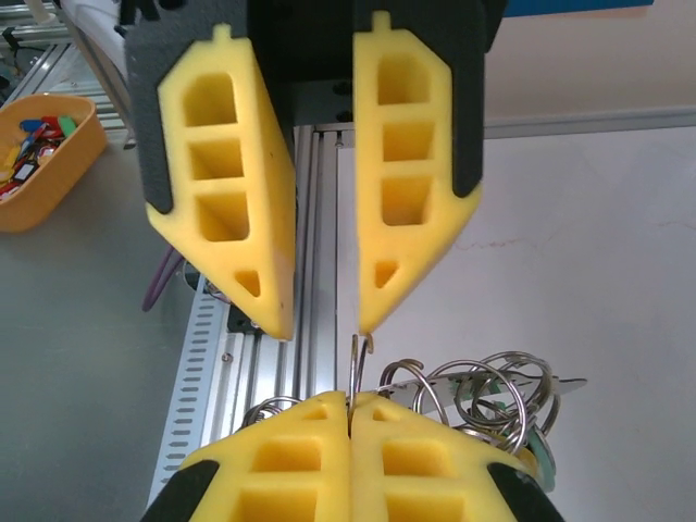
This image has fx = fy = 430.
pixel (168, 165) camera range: 8.7cm
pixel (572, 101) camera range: 71.4cm
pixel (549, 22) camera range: 60.4cm
